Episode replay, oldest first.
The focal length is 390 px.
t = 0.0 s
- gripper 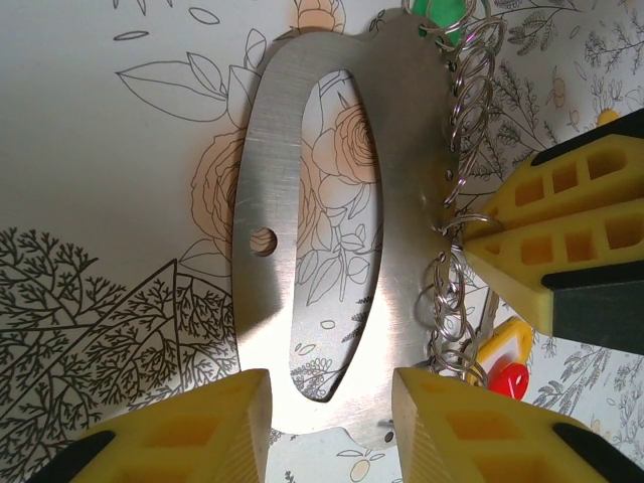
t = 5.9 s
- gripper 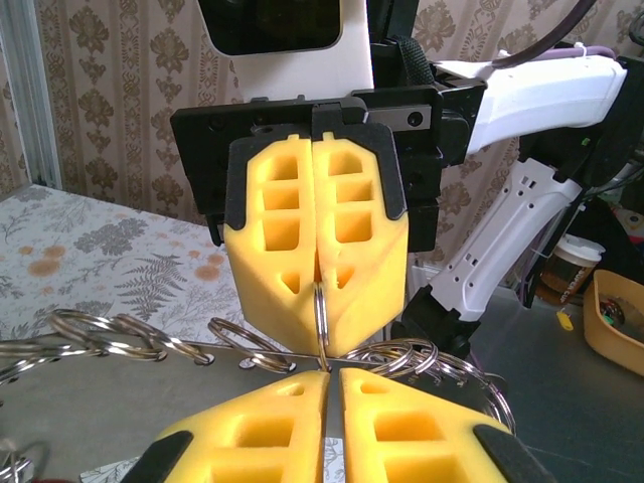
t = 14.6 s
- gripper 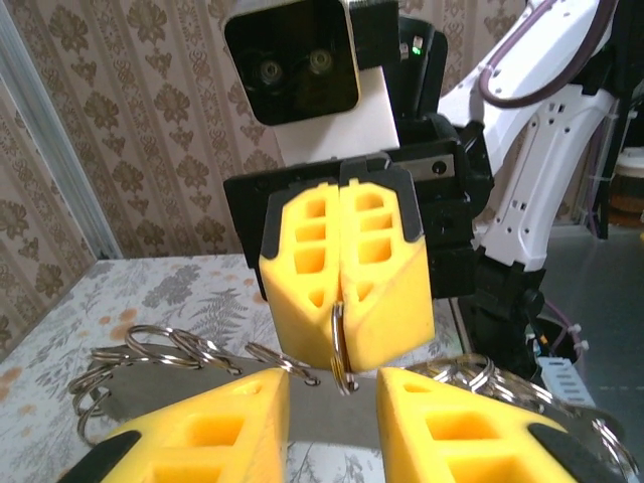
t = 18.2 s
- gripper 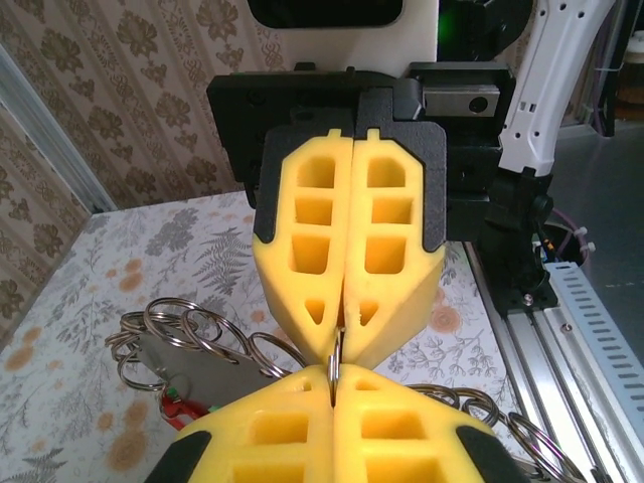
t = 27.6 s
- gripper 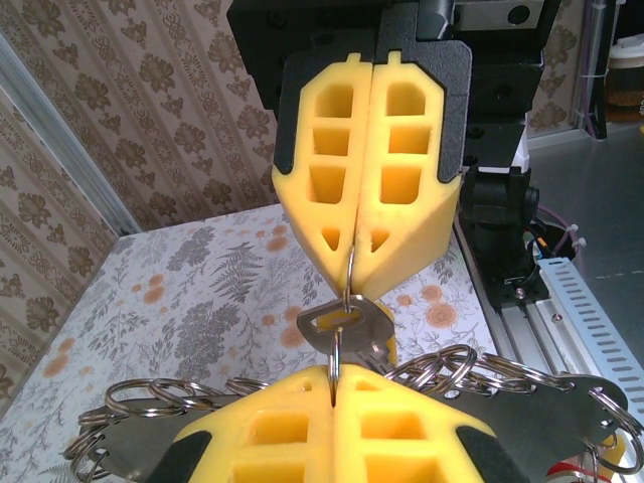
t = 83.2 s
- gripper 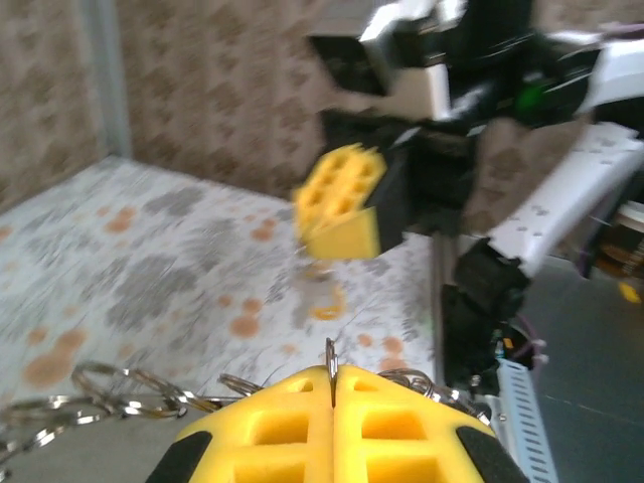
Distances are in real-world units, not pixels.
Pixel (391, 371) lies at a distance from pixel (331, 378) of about 17.4 inches.
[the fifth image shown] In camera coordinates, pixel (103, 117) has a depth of 30.8 inches.
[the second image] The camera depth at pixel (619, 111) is 13.7 inches.
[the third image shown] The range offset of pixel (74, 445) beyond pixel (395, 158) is 12.4 inches.
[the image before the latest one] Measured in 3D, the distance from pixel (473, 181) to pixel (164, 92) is 23.5 inches.
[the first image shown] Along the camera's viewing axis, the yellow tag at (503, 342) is 6.8 inches out.
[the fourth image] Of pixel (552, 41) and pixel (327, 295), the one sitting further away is pixel (552, 41).
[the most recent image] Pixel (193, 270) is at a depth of 23.4 inches.
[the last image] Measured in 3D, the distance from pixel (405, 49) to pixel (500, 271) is 14.0 inches.
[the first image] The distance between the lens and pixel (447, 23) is 5.6 inches.
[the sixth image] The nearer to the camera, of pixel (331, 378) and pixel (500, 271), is pixel (331, 378).
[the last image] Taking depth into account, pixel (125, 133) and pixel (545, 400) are 36.9 inches apart.
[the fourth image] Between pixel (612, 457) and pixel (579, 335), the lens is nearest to pixel (612, 457).
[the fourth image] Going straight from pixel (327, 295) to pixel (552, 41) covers 15.9 inches.
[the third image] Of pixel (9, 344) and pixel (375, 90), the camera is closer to pixel (375, 90).
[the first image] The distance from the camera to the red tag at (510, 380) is 6.8 inches.
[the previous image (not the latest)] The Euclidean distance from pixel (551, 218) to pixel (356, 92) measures 23.0 inches.
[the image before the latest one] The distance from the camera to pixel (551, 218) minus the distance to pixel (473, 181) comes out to 4.3 inches.
